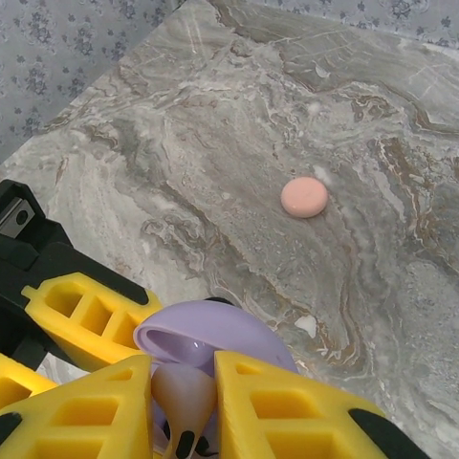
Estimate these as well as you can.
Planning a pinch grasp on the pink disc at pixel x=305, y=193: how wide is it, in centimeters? 4.8 centimeters
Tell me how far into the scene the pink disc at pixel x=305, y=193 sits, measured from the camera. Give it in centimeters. It's about 40.8 centimeters away.
